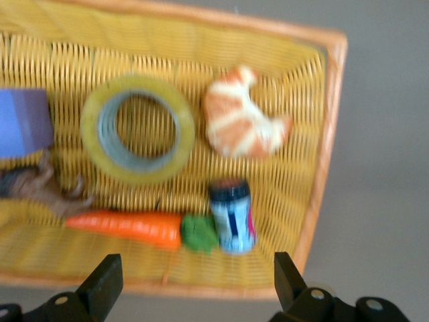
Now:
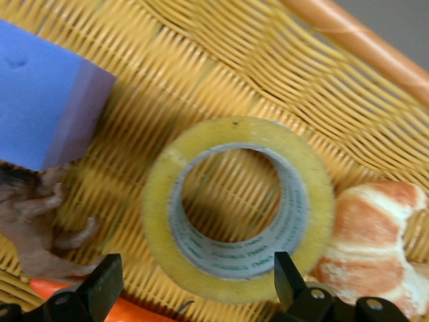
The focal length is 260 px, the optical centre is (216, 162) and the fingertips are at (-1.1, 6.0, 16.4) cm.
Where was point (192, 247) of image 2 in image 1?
[131, 162]
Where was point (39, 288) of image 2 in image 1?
[71, 223]
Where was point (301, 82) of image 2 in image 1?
[141, 38]
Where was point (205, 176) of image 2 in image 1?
[128, 123]
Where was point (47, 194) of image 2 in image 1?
[43, 170]
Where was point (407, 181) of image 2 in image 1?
[242, 65]
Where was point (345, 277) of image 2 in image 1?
[219, 141]
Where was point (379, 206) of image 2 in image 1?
[218, 91]
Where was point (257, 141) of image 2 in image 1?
[124, 89]
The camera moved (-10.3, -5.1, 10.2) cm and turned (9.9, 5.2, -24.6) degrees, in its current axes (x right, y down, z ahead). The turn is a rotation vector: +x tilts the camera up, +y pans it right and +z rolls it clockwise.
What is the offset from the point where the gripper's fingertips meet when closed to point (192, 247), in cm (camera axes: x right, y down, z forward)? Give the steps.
Match in image 1: (131, 162)
Lens distortion: small
Without the rotation = (131, 162) rotated by (-9.9, -5.2, 24.6) degrees = (103, 165)
Disparity in x = 103 - 192 = -89 px
Pixels from centre = 103 - 216 = -113 px
Depth = (focal length · move right - pixels from centre · move ahead) / disparity = (260 · (-10.3) - (-113) · 10.2) / (-89) = (-2678 - (-1152.6)) / (-89) = -1525.4 / (-89) = 17.1 cm
Right of the camera = (x - centre x) · depth / focal length = (192 - 216) · 17.1 / 260 = -1.6 cm
Down from the camera = (y - centre y) · depth / focal length = (247 - 162) · 17.1 / 260 = 5.6 cm
From the fingertips = (right, down, depth) - fingertips = (-1.6, 5.6, 17.1) - (-1.1, 6.0, 16.4) = (-0.5, -0.4, 0.7) cm
Between the fingers? maybe
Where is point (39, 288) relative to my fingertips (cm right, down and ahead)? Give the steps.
Match in image 1: (71, 223)
Lens distortion: small
Without the rotation = (71, 223) rotated by (-9.9, -5.2, 24.6) degrees = (9, 197)
Disparity in y = 197 - 288 = -91 px
Pixels from centre = 197 - 162 = 35 px
Depth = (focal length · move down - pixels from centre · move ahead) / disparity = (260 · (-5.1) - 35 · 10.2) / (-91) = (-1326 - 357) / (-91) = -1683 / (-91) = 18.5 cm
Right of the camera ≈ -12.7 cm
Down from the camera ≈ 9.1 cm
From the fingertips = (right, down, depth) - fingertips = (-12.7, 9.1, 18.5) - (-1.1, 6.0, 16.4) = (-11.6, 3.1, 2.1) cm
Between the fingers? no
